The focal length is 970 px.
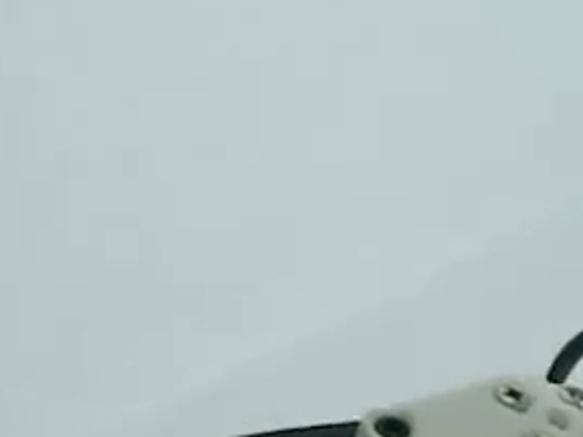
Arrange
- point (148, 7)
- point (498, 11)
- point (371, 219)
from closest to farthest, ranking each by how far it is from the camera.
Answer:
point (148, 7) → point (498, 11) → point (371, 219)

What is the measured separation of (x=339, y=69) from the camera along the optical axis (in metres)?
0.592

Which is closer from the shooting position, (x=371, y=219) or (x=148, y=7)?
(x=148, y=7)

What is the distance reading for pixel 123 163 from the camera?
574 millimetres

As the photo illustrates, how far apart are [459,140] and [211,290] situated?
0.200m

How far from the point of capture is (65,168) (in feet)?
1.830

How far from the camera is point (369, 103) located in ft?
2.061

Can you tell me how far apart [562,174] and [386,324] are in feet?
0.566

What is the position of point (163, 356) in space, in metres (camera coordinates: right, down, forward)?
(-0.098, 0.106, 0.735)

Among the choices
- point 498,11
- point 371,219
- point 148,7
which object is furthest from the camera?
point 371,219

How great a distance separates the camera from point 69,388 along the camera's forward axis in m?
0.717

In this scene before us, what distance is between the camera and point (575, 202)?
78.7cm

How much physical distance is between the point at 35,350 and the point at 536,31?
1.273 feet

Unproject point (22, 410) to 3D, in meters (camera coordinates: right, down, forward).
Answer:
(-0.204, 0.145, 0.709)

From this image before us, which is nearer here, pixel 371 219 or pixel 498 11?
pixel 498 11

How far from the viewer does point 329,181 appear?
26.16 inches

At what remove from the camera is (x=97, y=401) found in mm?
747

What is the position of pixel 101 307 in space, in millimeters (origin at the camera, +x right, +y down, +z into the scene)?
(-131, 61, 660)

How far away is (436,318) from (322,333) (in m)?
0.090

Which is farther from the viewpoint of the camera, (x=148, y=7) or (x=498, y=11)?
(x=498, y=11)

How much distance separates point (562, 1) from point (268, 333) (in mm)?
314

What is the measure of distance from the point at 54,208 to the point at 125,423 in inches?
10.48

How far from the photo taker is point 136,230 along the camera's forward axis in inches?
24.40
